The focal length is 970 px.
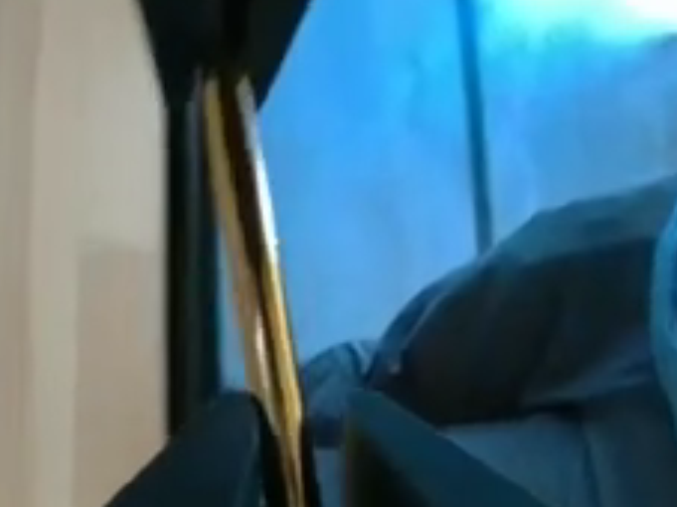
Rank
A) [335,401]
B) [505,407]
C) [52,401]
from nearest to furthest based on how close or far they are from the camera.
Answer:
[52,401] < [505,407] < [335,401]

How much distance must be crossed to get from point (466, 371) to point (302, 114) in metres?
0.959

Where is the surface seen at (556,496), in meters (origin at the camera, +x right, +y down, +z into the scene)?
(0.184, 0.210, 0.862)

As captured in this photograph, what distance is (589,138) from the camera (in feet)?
9.309

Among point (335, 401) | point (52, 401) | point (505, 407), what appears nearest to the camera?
point (52, 401)

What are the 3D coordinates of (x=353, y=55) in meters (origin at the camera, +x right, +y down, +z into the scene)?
(0.022, -0.408, 2.018)

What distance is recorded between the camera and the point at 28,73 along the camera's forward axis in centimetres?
37.5

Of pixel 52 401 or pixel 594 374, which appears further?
pixel 594 374

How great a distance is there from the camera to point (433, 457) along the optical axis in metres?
0.087

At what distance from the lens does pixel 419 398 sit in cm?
103.3

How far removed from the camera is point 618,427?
84.6 centimetres

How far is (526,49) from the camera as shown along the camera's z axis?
2.648 m

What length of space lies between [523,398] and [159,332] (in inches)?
23.72

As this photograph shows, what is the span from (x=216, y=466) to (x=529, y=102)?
259.9 cm

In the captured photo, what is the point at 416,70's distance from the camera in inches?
86.54

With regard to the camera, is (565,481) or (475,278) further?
(475,278)

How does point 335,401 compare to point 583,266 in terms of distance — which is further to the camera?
point 335,401

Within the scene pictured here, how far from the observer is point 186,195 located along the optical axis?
17.06 inches

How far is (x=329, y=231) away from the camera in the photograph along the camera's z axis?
1.837 meters

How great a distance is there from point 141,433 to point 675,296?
558mm

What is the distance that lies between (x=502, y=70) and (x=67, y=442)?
2.283 meters

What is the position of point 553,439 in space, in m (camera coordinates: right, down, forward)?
(0.187, 0.167, 0.893)

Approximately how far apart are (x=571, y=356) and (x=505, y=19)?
184.6 cm
